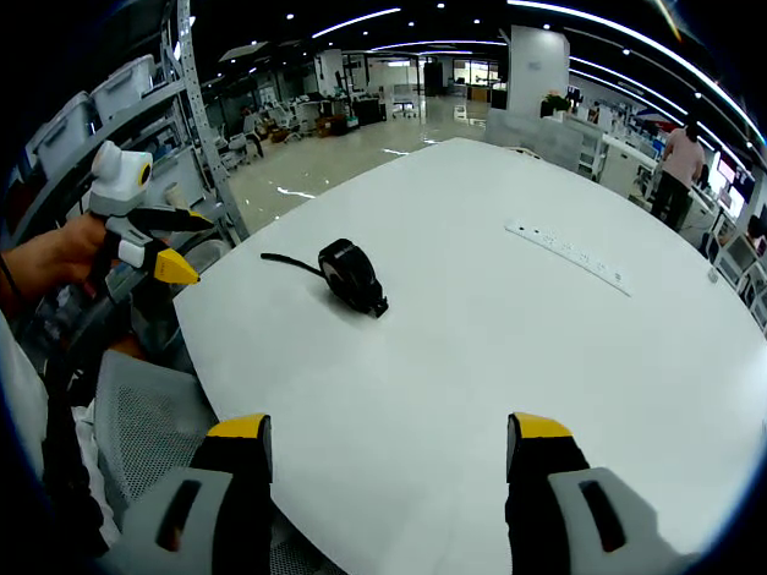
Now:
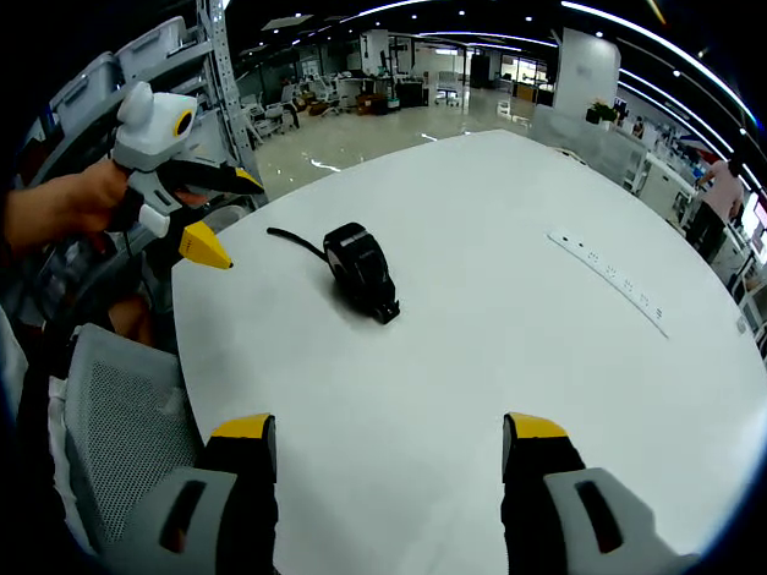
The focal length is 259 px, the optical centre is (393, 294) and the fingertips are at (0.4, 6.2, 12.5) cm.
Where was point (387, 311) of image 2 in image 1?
[378, 307]
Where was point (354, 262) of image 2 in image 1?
[347, 270]
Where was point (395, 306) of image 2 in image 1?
[384, 301]
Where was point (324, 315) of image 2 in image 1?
[324, 320]
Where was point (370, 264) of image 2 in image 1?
[360, 271]
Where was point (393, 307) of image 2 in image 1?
[382, 303]
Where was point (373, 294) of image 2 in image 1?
[365, 294]
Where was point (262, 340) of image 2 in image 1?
[274, 348]
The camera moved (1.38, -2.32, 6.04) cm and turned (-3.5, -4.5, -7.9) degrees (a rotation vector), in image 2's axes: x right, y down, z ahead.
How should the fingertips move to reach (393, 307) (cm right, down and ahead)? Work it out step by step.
In image 1: (382, 303)
Lens distortion: small
With the camera's turn undone = (382, 303) rotated by (3.5, 4.5, 7.9) degrees = (402, 287)
Parallax in y = 287 − 307 = -20 px
Pixels from centre = 287 − 294 = -7 px
Depth = (focal length × move down − pixels from centre × move ahead) ÷ parallax = (259 × (-2.32) − (-7) × 6.04) ÷ (-20) = (-600.88 − (-42.28)) ÷ (-20) = -558.6 ÷ (-20) = 27.9 cm
Right of the camera = (x − centre x) × depth ÷ focal length = (393 − 393) × 27.9 ÷ 259 = 0.0 cm
Down from the camera = (y − centre y) × depth ÷ focal length = (307 − 294) × 27.9 ÷ 259 = 1.4 cm
From the fingertips = (right, down, depth) − fingertips = (0.0, 1.4, 27.9) − (0.4, 6.2, 12.5) = (-0.4, -4.8, 15.4) cm
Between the fingers? no
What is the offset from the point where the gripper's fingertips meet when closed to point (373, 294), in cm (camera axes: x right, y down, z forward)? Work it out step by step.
In image 1: (365, 294)
Lens distortion: small
With the camera's turn undone = (365, 294) rotated by (3.5, 4.5, 7.9) degrees = (387, 276)
Parallax in y = 276 − 294 = -18 px
Pixels from centre = 276 − 294 = -18 px
Depth = (focal length × move down − pixels from centre × move ahead) ÷ parallax = (259 × (-2.32) − (-18) × 6.04) ÷ (-18) = (-600.88 − (-108.72)) ÷ (-18) = -492.16 ÷ (-18) = 27.3 cm
Right of the camera = (x − centre x) × depth ÷ focal length = (373 − 393) × 27.3 ÷ 259 = -2.1 cm
Down from the camera = (y − centre y) × depth ÷ focal length = (294 − 294) × 27.3 ÷ 259 = 0.0 cm
From the fingertips = (right, down, depth) − fingertips = (-2.1, 0.0, 27.3) − (0.4, 6.2, 12.5) = (-2.5, -6.2, 14.8) cm
Between the fingers? no
